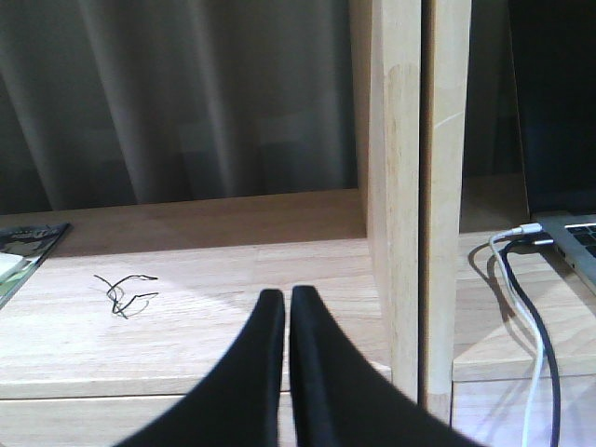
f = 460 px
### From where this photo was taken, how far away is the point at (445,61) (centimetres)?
23.3 cm

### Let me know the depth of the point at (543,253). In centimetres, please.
41.9 cm

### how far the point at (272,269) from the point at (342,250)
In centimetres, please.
7.3 cm

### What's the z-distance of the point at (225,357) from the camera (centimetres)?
8.4 cm

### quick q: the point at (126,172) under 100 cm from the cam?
Yes

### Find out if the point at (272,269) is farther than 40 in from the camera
No

